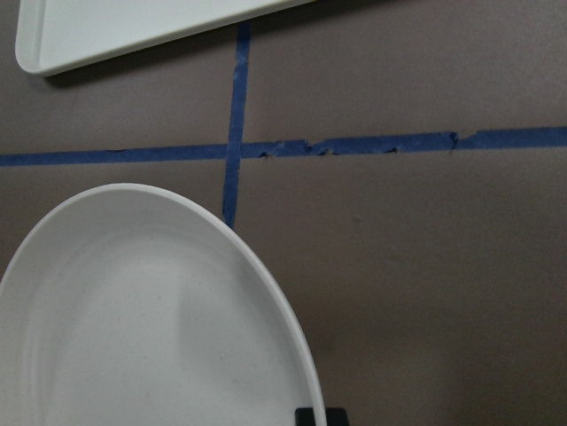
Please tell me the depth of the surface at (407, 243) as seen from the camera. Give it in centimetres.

21.0 cm.

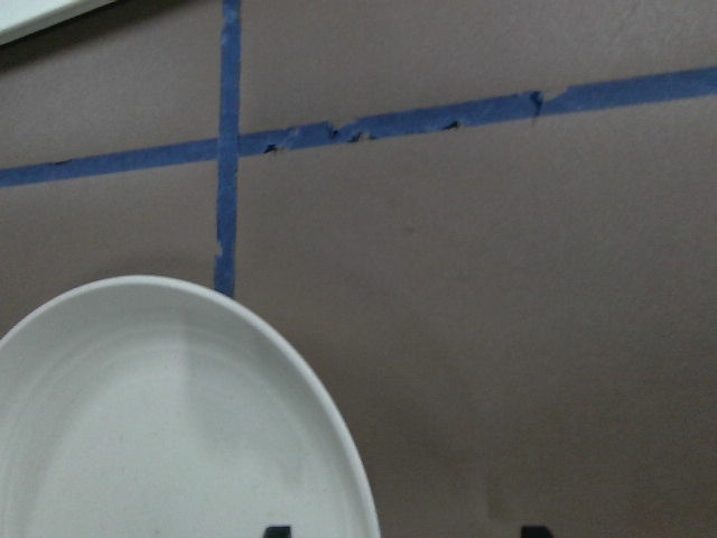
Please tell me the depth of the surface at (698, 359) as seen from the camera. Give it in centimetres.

16.3 cm.

